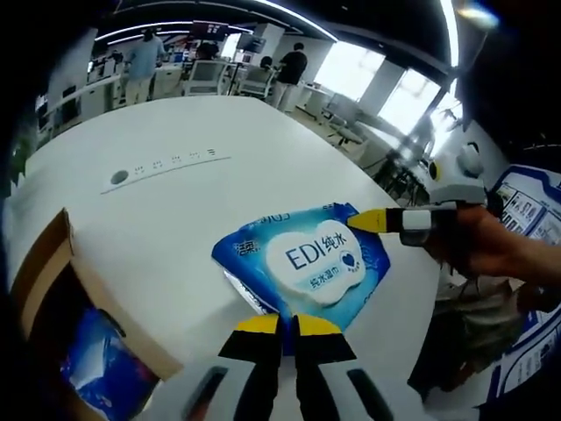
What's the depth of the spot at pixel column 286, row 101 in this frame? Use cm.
271.5cm
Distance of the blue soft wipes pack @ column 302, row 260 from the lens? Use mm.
133mm
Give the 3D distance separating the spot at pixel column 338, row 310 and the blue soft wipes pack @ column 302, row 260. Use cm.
4.7cm
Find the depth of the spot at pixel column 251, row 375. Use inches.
2.0in
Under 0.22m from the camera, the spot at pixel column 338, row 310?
yep
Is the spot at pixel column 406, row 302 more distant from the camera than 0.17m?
yep
